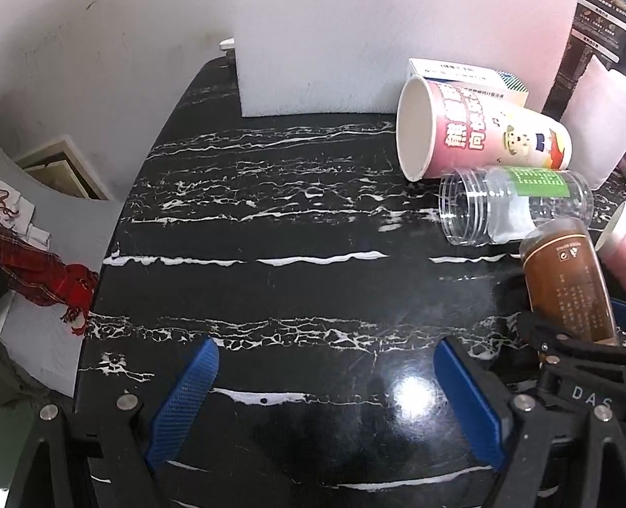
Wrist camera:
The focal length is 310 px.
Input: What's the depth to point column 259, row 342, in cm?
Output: roughly 19.8 centimetres
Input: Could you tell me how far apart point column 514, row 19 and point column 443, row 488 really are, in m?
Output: roughly 0.396 metres
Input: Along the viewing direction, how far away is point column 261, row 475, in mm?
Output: roughly 153 millimetres
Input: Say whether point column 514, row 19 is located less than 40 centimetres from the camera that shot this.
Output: yes
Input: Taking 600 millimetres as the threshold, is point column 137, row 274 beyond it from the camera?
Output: no
